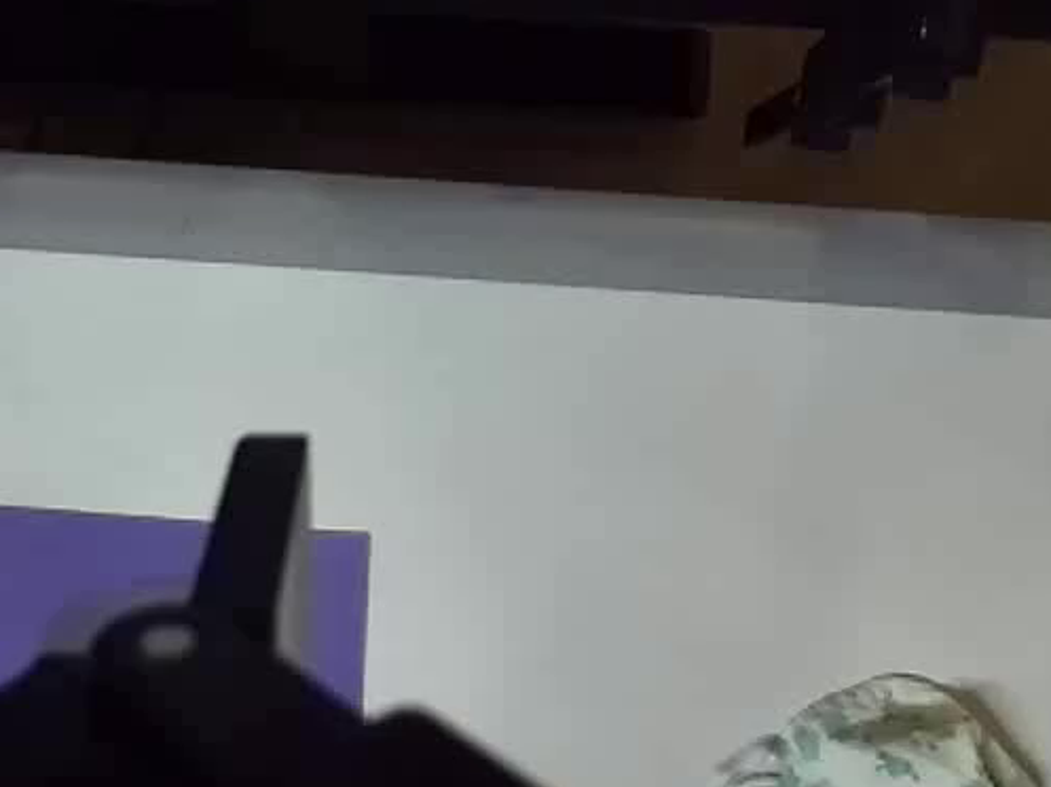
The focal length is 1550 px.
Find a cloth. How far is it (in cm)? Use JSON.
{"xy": [872, 769], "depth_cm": 53.0}
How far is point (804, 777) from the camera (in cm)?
54.4
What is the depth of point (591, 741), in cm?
55.9
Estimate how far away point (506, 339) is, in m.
0.554
